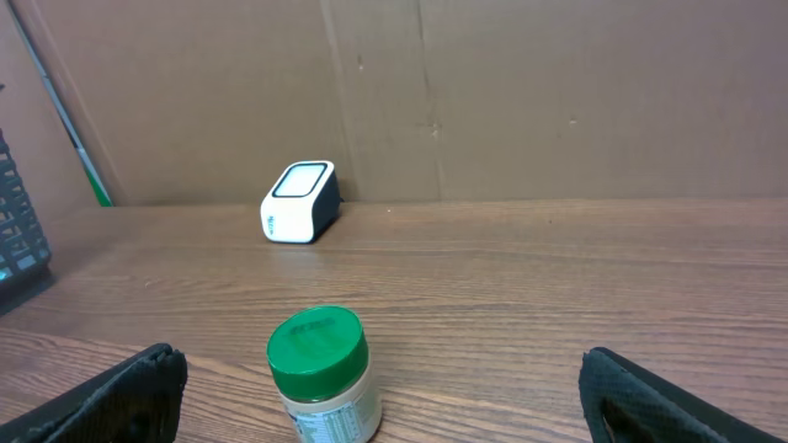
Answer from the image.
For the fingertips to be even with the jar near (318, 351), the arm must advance 12 centimetres.
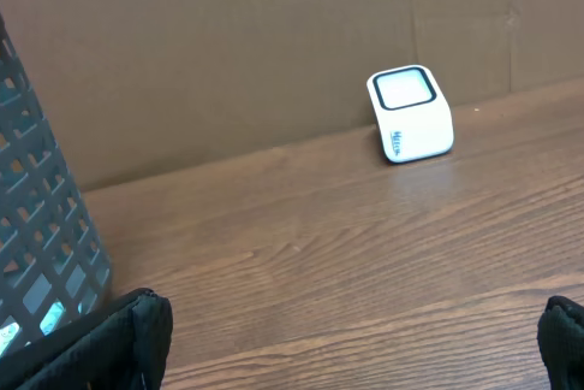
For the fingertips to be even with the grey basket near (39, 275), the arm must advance 13 centimetres.
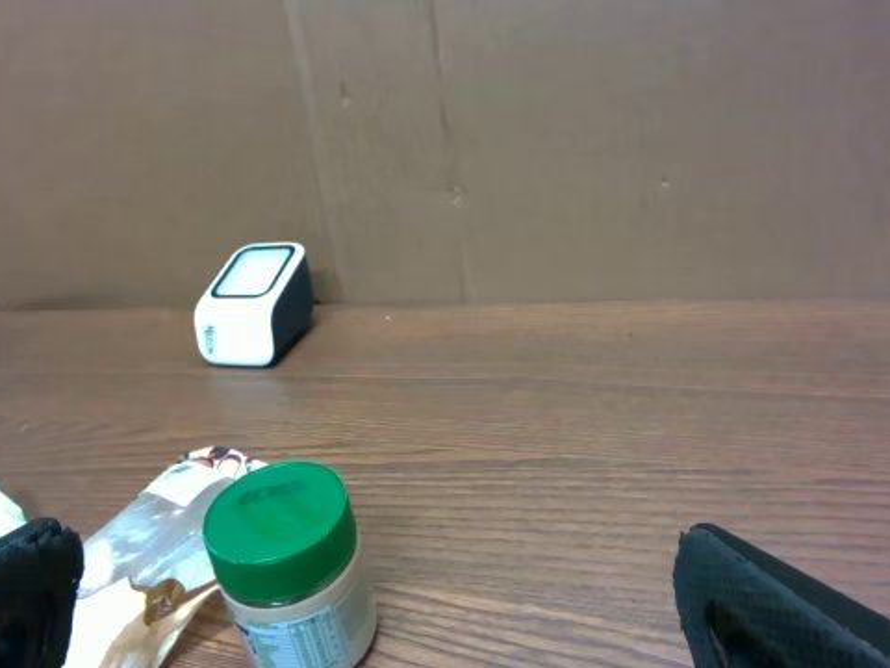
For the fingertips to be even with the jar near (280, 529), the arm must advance 12 centimetres.
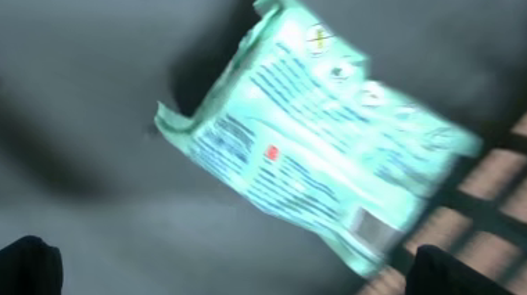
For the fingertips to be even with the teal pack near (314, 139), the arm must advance 8 centimetres.
